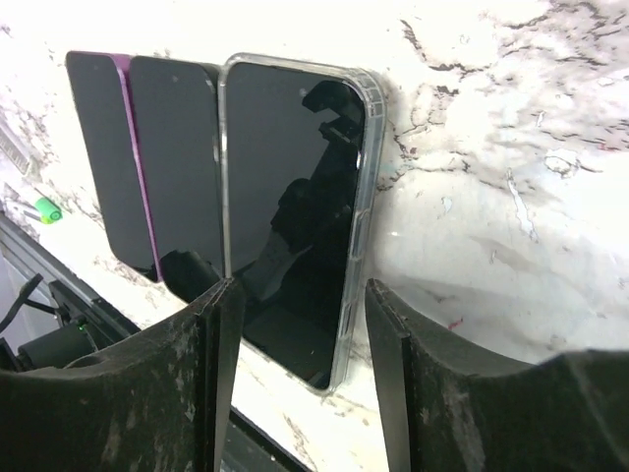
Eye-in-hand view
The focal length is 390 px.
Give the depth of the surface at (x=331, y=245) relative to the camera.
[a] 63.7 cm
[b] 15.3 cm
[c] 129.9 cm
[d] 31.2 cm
b
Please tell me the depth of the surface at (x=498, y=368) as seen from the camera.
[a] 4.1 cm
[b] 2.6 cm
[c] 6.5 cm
c
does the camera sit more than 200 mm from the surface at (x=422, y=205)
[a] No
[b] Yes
a
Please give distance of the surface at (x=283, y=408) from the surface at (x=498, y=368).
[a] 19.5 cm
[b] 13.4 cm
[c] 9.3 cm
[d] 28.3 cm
a
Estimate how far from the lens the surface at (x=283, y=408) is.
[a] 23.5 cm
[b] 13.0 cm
a
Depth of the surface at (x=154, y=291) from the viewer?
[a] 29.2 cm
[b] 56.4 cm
a
